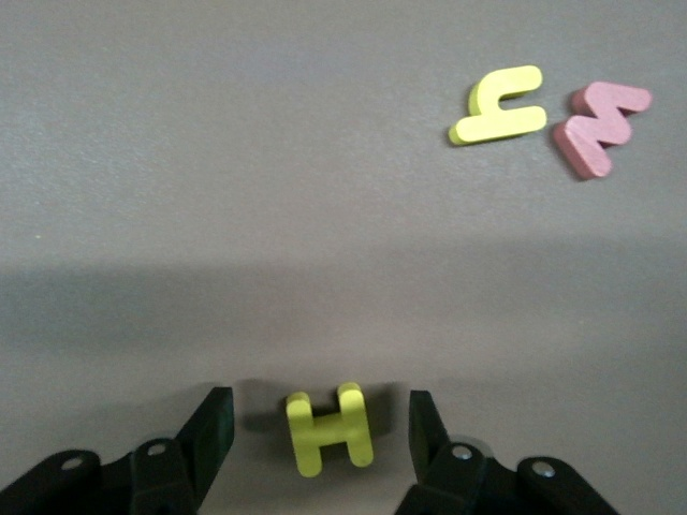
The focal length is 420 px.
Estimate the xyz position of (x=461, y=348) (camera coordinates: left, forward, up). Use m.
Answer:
(-0.045, 0.164, -0.034)

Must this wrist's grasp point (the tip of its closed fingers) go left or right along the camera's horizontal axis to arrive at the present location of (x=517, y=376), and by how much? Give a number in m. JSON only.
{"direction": "right", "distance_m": 0.079}

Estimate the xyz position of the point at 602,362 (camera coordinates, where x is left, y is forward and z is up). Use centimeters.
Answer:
(-10.5, 16.9, -4.1)

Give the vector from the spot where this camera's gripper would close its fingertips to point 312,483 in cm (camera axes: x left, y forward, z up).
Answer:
(0.3, 0.1, -2.6)

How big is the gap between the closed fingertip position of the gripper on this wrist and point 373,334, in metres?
0.040

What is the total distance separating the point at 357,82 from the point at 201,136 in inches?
2.36

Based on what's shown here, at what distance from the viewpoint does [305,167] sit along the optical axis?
0.152m

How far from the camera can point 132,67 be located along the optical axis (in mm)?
144

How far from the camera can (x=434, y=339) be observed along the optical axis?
0.163 meters

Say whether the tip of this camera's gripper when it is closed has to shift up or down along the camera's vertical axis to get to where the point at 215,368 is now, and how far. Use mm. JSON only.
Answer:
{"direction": "up", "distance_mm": 22}

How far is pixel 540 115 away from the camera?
14.9cm

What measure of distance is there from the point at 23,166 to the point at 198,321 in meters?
0.081

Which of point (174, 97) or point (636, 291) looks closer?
point (174, 97)

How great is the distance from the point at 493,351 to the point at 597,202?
0.234ft

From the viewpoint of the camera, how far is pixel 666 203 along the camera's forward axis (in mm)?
164

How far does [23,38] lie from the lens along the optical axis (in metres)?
0.141

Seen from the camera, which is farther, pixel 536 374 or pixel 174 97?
pixel 536 374

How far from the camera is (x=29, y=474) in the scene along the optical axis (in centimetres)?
10.6

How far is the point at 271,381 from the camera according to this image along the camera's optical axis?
16.0 cm

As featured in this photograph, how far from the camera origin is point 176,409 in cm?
15.8

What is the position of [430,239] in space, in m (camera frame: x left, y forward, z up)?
(-0.032, 0.159, 0.009)

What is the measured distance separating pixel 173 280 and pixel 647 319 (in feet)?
0.619

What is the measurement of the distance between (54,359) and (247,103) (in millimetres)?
118

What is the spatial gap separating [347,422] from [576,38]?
168 mm
